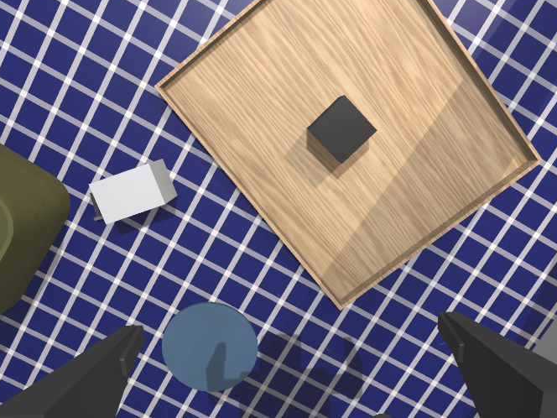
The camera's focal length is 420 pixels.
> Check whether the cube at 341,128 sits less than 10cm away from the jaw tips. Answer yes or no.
no
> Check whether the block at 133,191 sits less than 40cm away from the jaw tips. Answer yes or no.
yes
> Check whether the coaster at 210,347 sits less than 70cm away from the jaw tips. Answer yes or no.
yes
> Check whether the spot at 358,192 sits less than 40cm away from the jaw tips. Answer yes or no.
yes
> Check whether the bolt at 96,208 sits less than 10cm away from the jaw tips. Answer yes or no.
no
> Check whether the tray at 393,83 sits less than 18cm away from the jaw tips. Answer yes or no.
no
